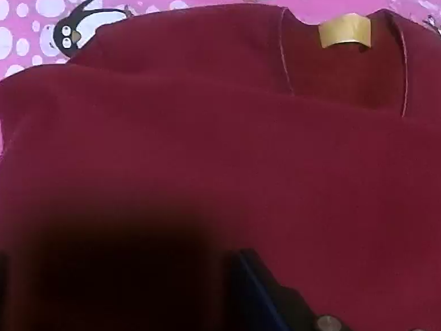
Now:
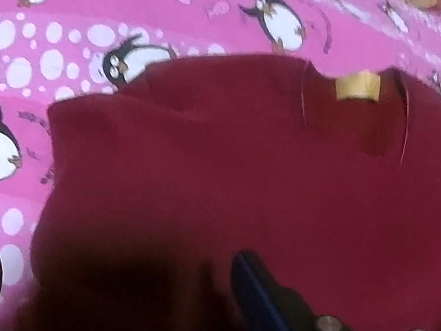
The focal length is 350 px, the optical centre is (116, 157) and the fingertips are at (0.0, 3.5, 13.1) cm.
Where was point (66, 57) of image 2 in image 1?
[15, 34]
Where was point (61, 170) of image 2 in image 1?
[5, 153]
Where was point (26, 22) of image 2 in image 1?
out of view
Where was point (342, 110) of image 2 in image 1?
[329, 60]
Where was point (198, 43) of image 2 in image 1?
[158, 1]
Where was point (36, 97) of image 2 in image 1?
out of view
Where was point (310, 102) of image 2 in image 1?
[291, 54]
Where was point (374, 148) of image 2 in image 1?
[370, 101]
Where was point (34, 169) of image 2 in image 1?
out of view
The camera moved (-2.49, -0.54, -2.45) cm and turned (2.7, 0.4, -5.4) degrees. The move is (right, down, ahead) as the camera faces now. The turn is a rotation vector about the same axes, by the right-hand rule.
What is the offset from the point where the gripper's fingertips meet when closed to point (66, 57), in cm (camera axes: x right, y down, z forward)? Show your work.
Match in image 1: (15, 34)
Lens distortion: too large to triangulate
Depth ≈ 24.0 cm
Right of the camera ≈ -3.6 cm
Down from the camera ≈ -7.1 cm
From the fingertips = (right, down, depth) − fingertips = (-3.6, -7.1, 24.0) − (0.0, 3.5, 13.1) = (-3.6, -10.6, 10.9) cm
Between the fingers? no
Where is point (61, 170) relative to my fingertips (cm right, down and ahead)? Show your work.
Match in image 1: (5, 153)
Lens distortion: small
Without the rotation = (5, 153) rotated by (-2.7, -0.4, 5.4) degrees = (2, 159)
Parallax in x = 2 − 61 = -59 px
Pixels from centre = 2 − 116 = -114 px
Depth = (focal length × move right − pixels from centre × move ahead) ÷ parallax = (350 × (-2.49) − (-114) × (-2.45)) ÷ (-59) = (-871.5 − 279.3) ÷ (-59) = -1150.8 ÷ (-59) = 19.5 cm
Right of the camera = (x − centre x) × depth ÷ focal length = (61 − 116) × 19.5 ÷ 350 = -3.1 cm
Down from the camera = (y − centre y) × depth ÷ focal length = (170 − 157) × 19.5 ÷ 350 = 0.7 cm
From the fingertips = (right, down, depth) − fingertips = (-3.1, 0.7, 19.5) − (0.0, 3.5, 13.1) = (-3.1, -2.8, 6.4) cm
Between the fingers? no
